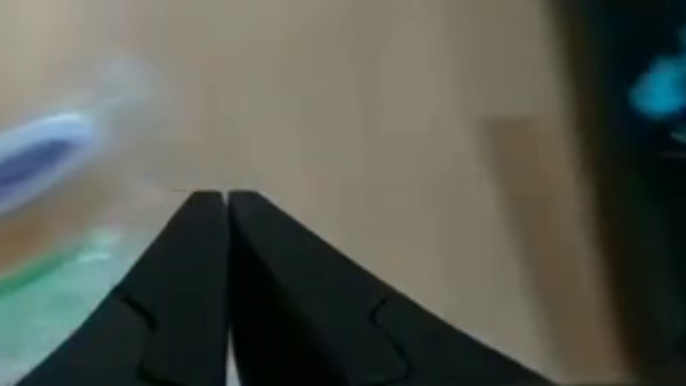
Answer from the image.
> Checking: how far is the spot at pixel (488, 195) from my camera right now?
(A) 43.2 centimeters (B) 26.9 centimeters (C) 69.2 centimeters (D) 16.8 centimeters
D
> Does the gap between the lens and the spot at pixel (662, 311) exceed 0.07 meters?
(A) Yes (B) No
A
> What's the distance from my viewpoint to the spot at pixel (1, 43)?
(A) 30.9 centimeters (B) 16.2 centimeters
B
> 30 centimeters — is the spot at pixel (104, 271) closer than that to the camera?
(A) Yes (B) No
A
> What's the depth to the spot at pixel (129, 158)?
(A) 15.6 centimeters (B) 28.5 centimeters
A
